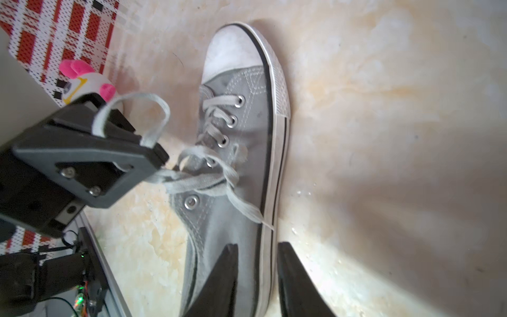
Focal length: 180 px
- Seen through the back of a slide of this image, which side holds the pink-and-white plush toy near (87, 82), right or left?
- Right.
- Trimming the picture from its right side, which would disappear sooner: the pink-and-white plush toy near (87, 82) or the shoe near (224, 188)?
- The shoe.
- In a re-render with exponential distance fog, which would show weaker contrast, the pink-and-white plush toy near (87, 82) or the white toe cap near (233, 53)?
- The pink-and-white plush toy.
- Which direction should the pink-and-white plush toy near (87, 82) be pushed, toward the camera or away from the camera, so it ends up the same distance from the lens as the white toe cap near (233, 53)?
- Toward the camera.
